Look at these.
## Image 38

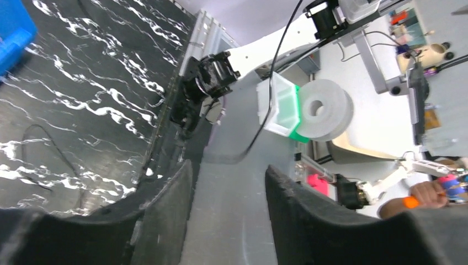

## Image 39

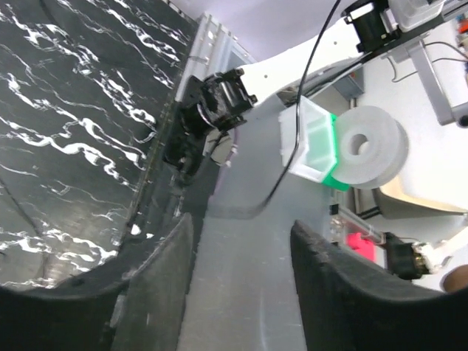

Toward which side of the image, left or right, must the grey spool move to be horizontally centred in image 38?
left
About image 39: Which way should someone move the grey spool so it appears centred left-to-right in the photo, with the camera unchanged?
left
